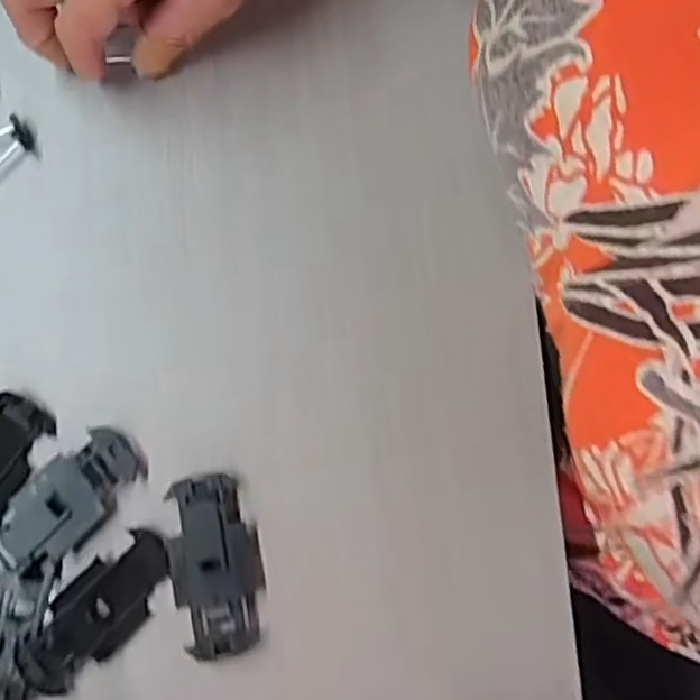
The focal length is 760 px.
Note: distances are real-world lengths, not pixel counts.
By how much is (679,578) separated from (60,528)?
0.214m

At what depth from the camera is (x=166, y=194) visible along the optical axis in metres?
0.332

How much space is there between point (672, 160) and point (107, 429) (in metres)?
0.229

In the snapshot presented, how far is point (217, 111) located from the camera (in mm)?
330

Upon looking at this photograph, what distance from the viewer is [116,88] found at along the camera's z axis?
12.68 inches

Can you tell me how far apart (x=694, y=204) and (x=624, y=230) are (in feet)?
0.091

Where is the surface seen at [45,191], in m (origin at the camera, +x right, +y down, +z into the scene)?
(-0.137, -0.072, 0.323)

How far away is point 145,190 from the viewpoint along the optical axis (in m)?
0.330

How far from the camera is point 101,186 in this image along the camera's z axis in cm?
32.8

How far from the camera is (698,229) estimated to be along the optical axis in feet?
0.663

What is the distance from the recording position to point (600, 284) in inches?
9.45

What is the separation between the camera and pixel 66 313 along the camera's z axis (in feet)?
1.049

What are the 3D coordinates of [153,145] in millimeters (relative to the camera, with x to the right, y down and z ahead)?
(-91, -95, 330)

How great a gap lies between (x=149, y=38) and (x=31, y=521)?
0.198 meters

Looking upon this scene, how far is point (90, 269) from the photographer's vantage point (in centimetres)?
32.4

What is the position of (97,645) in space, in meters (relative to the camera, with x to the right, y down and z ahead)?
(-0.096, 0.107, 0.303)
